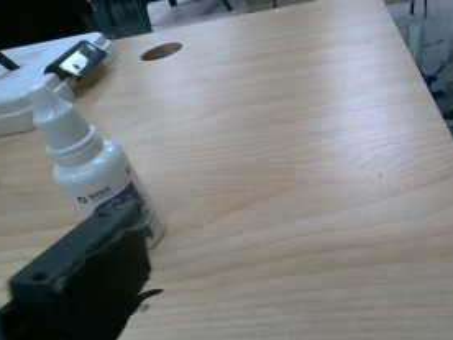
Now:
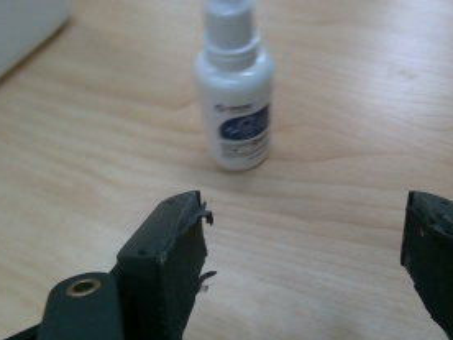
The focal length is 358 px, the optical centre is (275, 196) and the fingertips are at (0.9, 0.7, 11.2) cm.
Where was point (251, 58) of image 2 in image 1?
[96, 148]
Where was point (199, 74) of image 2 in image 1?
[55, 178]
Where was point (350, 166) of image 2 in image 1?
[241, 216]
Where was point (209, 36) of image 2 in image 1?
[49, 145]
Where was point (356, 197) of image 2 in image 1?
[250, 241]
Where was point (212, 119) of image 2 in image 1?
[83, 213]
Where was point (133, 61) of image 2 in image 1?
[45, 200]
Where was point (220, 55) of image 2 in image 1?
[61, 153]
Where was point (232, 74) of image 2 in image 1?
[81, 167]
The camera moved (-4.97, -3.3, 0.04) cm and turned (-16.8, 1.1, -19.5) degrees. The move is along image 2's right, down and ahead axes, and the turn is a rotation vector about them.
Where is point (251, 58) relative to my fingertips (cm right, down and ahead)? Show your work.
Same point in image 1: (96, 148)
Lens distortion: small
With the camera's turn undone = (96, 148) rotated by (16.8, -1.1, 19.5) degrees = (115, -34)
Disparity in x = 115 - 251 = -136 px
Pixels from centre = 115 - 275 = -160 px
Depth = (focal length * move right - pixels from centre * move ahead) / disparity = (358 * (-4.97) - (-160) * 0.04) / (-136) = (-1779.26 - (-6.4)) / (-136) = -1772.86 / (-136) = 13.0 cm
Right of the camera = (x - centre x) * depth / focal length = (251 - 275) * 13.0 / 358 = -0.9 cm
Down from the camera = (y - centre y) * depth / focal length = (58 - 196) * 13.0 / 358 = -5.0 cm
From the fingertips = (right, down, depth) - fingertips = (-0.9, -5.0, 13.0) - (0.9, 0.7, 11.2) = (-1.8, -5.7, 1.8) cm
If I closed now, would that point be between the fingertips? no
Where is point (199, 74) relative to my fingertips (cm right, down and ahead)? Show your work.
Same point in image 1: (55, 178)
Lens distortion: small
With the camera's turn undone = (55, 178) rotated by (16.8, -1.1, 19.5) degrees = (64, -15)
Disparity in x = 64 - 199 = -135 px
Pixels from centre = 64 - 275 = -211 px
Depth = (focal length * move right - pixels from centre * move ahead) / disparity = (358 * (-4.97) - (-211) * 0.04) / (-135) = (-1779.26 - (-8.44)) / (-135) = -1770.82 / (-135) = 13.1 cm
Right of the camera = (x - centre x) * depth / focal length = (199 - 275) * 13.1 / 358 = -2.8 cm
Down from the camera = (y - centre y) * depth / focal length = (74 - 196) * 13.1 / 358 = -4.5 cm
From the fingertips = (right, down, depth) - fingertips = (-2.8, -4.5, 13.1) - (0.9, 0.7, 11.2) = (-3.7, -5.2, 1.9) cm
If I closed now, would that point be between the fingertips? no
